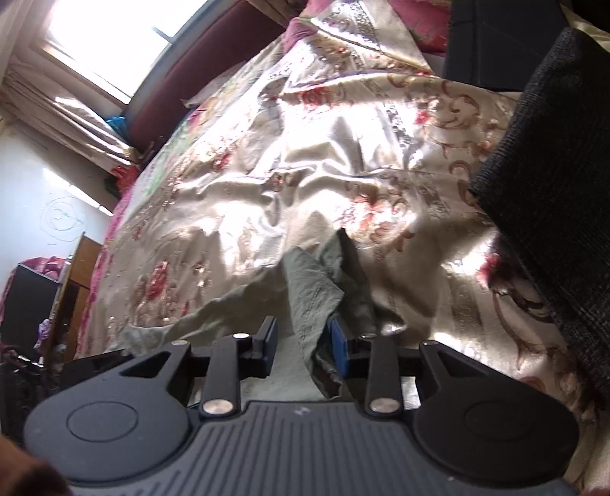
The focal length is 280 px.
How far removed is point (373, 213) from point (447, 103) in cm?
13.7

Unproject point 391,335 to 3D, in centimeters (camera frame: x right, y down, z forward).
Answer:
(6.2, 5.4, 18.1)

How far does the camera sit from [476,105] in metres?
0.192

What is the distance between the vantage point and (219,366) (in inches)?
2.93

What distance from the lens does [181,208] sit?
2.015ft

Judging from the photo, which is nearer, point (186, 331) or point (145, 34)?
point (186, 331)

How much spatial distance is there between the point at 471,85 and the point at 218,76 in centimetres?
202.6

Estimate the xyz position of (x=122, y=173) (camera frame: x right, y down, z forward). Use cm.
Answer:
(-164.0, -76.1, 218.5)

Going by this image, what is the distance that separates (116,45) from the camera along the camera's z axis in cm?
153.7

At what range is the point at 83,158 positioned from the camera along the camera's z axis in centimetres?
212.7

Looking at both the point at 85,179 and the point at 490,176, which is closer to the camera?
the point at 490,176

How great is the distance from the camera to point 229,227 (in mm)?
417

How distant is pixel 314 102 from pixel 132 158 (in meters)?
2.364

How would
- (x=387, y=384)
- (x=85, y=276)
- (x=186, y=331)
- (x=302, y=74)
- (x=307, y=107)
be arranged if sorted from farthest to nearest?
1. (x=85, y=276)
2. (x=302, y=74)
3. (x=307, y=107)
4. (x=186, y=331)
5. (x=387, y=384)

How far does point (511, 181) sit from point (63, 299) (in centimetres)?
209.3

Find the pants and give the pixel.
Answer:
(313, 290)

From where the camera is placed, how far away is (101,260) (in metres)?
1.196

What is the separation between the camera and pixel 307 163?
35.6cm
